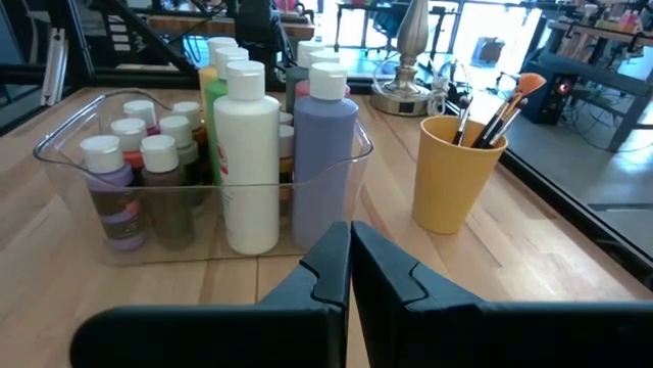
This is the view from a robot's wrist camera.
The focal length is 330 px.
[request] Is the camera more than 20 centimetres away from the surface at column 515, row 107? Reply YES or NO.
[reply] YES.
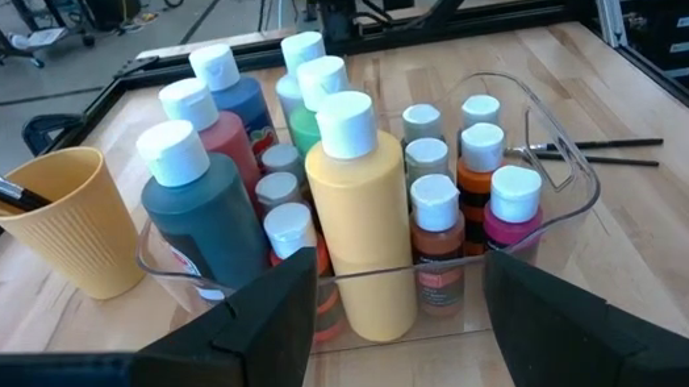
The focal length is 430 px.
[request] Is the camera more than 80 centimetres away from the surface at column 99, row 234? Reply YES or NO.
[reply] NO.
